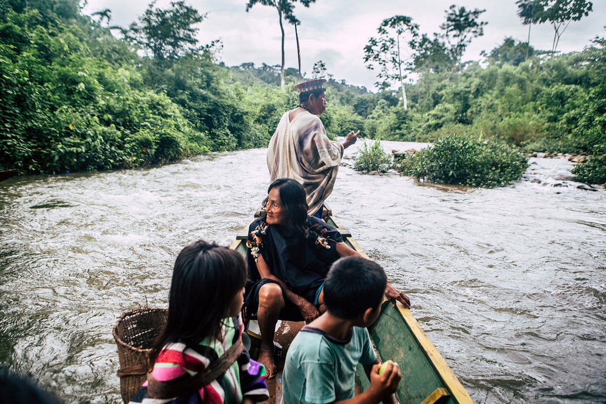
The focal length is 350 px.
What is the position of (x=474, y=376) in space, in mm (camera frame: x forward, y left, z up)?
(2492, -1228, -1252)

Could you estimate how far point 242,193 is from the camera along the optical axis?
26.7ft

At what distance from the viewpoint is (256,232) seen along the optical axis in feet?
6.98

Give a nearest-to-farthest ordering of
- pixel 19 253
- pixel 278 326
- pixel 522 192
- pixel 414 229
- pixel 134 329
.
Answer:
pixel 134 329 < pixel 278 326 < pixel 19 253 < pixel 414 229 < pixel 522 192

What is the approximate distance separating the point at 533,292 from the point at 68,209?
6.95 meters

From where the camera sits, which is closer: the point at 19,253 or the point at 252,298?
the point at 252,298

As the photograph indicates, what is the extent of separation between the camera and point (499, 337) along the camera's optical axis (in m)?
2.96

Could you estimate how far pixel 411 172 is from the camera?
10.4 meters

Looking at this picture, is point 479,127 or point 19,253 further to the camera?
point 479,127

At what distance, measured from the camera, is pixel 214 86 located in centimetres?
1714

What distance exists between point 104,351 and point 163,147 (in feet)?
31.7

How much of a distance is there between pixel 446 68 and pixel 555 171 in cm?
2431

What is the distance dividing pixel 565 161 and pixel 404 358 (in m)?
12.1

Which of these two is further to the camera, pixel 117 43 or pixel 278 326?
pixel 117 43

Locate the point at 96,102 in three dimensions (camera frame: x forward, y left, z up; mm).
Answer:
(9680, 5750, 2787)

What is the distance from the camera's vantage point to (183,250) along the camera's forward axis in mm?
1109

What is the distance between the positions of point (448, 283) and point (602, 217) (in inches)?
172

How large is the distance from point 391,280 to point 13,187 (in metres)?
7.35

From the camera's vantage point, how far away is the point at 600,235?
536 cm

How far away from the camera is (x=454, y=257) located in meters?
4.66

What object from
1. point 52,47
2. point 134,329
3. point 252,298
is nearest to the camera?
point 134,329

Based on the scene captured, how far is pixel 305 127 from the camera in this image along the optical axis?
3.06 metres

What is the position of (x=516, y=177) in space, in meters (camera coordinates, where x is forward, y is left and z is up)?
(8.99, -5.51, 0.64)
